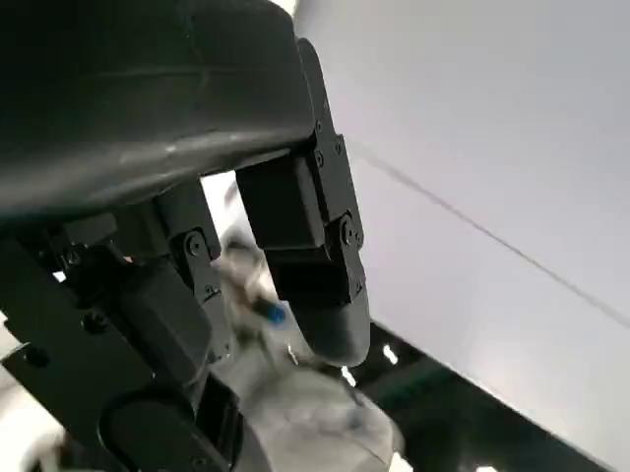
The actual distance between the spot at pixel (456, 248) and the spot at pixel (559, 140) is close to 0.248 m.
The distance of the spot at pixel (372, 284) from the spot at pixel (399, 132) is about 0.373 m.
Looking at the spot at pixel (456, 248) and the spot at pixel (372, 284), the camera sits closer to the spot at pixel (456, 248).
